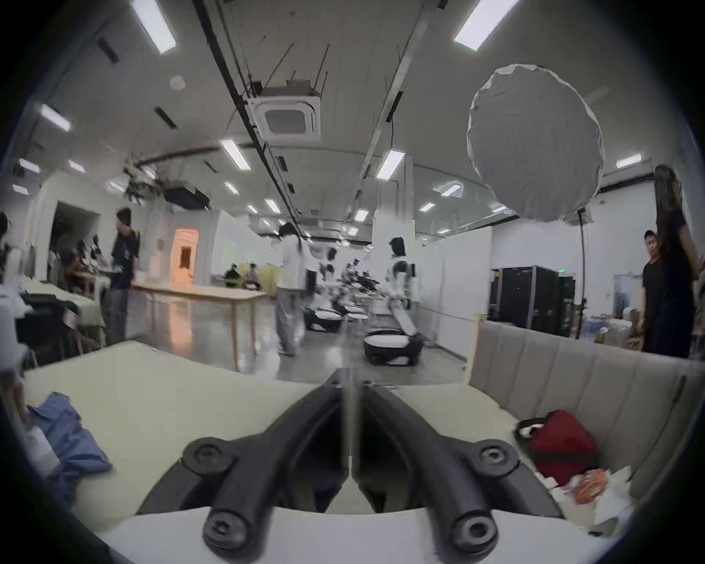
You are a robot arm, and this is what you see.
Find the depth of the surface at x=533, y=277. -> Approximately 2766 mm.
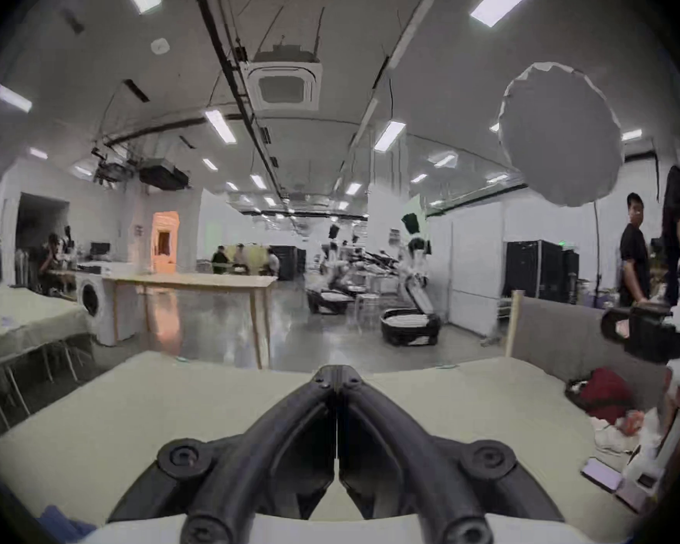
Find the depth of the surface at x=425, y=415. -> Approximately 590 mm.
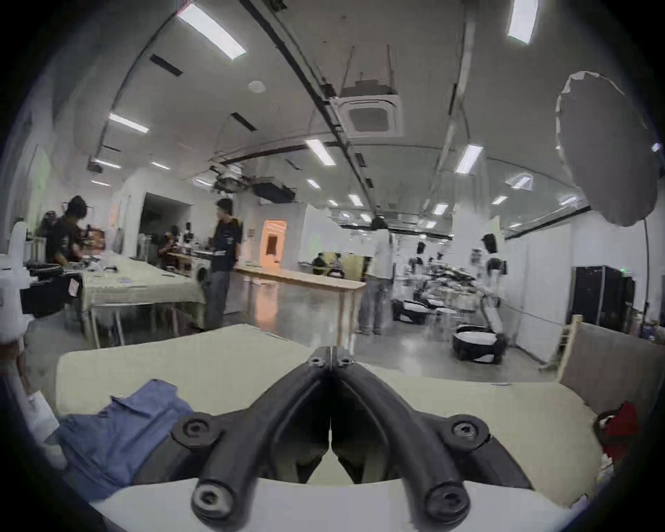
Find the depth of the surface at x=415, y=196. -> Approximately 8326 mm.
